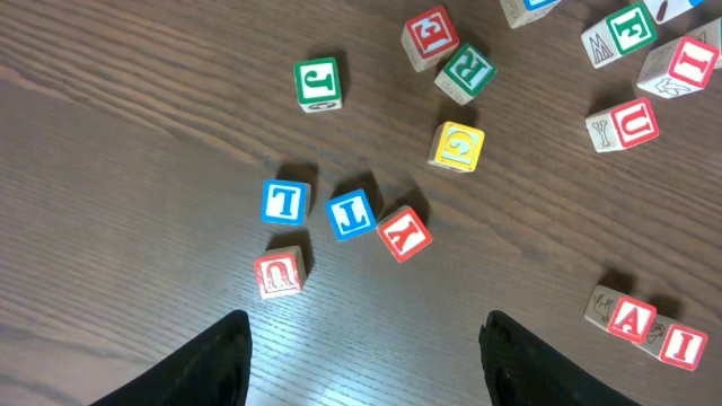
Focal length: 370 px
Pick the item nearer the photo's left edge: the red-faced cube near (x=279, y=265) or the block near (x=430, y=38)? the red-faced cube
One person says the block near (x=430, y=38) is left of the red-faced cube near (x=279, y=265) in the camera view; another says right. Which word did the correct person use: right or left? right
